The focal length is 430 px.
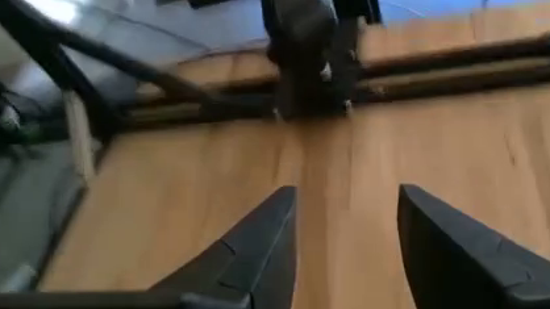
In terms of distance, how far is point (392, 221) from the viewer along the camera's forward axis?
19.35 inches

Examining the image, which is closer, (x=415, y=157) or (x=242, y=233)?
(x=242, y=233)

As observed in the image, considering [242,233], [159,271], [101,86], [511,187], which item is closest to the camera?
[242,233]

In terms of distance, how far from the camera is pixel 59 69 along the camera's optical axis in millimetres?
658

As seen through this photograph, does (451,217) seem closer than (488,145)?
Yes

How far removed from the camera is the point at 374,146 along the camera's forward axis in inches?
22.41

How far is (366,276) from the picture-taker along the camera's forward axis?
46.2 cm

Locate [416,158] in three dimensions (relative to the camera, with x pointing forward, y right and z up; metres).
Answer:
(0.536, 0.182, -0.005)

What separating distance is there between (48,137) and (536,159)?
2.641 feet

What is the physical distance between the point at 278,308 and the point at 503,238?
42 millimetres

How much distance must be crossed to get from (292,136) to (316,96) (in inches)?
2.68

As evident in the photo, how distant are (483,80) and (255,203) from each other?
0.356 meters

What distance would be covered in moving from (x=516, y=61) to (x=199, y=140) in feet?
1.608

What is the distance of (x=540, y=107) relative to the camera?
522mm

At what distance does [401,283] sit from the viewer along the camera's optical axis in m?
0.444

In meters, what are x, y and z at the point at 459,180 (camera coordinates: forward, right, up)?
(0.496, 0.222, -0.032)

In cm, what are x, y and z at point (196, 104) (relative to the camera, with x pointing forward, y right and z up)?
(72.6, -12.9, 8.5)

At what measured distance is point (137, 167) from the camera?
69.7cm

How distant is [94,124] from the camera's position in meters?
0.738

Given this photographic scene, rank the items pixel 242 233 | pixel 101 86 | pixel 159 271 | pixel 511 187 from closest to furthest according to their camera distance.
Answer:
pixel 242 233 → pixel 511 187 → pixel 159 271 → pixel 101 86

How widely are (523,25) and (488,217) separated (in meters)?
0.346

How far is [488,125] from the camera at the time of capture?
1.739 ft
